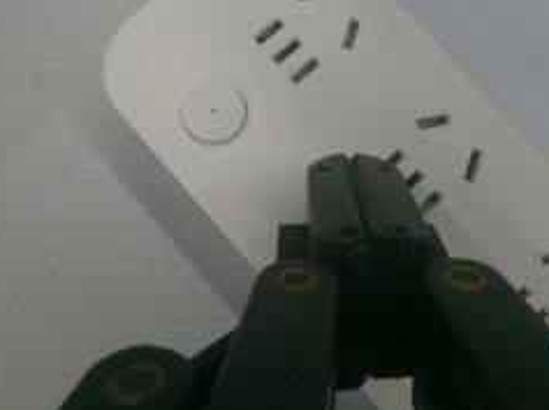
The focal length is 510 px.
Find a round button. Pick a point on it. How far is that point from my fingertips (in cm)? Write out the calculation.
Where the fingertips would meet: pixel (333, 193), depth ≈ 11.2 cm
Round button: pixel (214, 110), depth ≈ 11.5 cm
Ahead = object depth − fingertip depth = 11.5 − 11.2 = 0.3 cm
Right of the fingertips ≈ -2.7 cm
Down from the fingertips ≈ -1.9 cm
Total distance = √(ahead² + right² + down²) = √(0.3² + (-2.7)² + (-1.9)²) = 3.3 cm
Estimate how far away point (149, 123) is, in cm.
11.5
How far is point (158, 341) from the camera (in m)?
0.140
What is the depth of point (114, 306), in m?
0.140
